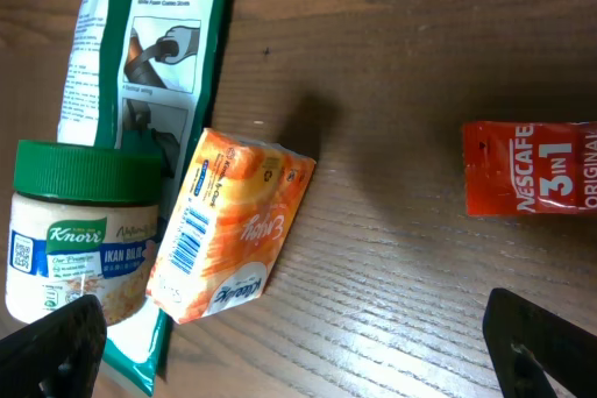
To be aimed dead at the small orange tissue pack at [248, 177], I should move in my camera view up.
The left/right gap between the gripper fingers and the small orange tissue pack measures 1.4 cm to the left.
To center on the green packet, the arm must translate left.
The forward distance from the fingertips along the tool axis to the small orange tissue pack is 5.4 cm.
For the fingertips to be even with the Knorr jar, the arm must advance 7.1 cm.
